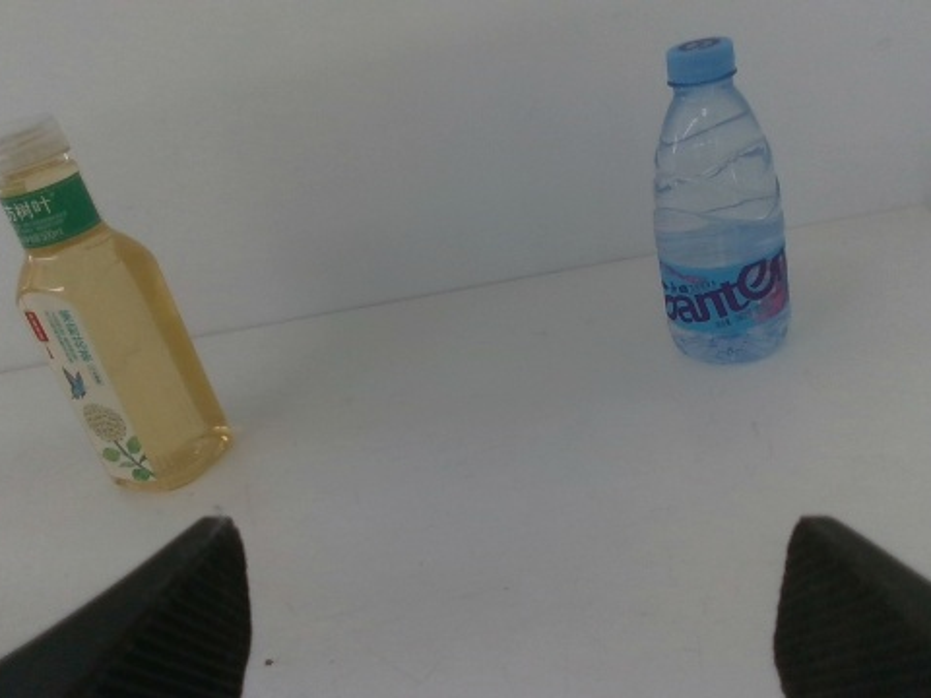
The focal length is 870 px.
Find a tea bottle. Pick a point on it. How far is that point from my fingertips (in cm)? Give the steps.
Where the fingertips would meet: at (509, 590), depth ~ 11.9 cm
Tea bottle: at (109, 318), depth ~ 44.4 cm
Ahead = object depth - fingertip depth = 44.4 - 11.9 = 32.5 cm
Right of the fingertips ~ -18.2 cm
Down from the fingertips ~ -5.0 cm
Straight-line distance = sqrt(ahead**2 + right**2 + down**2) = sqrt(32.5**2 + (-18.2)**2 + (-5.0)**2) = 37.6 cm
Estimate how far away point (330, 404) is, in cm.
53.4
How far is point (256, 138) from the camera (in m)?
0.60
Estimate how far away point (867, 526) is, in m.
0.34
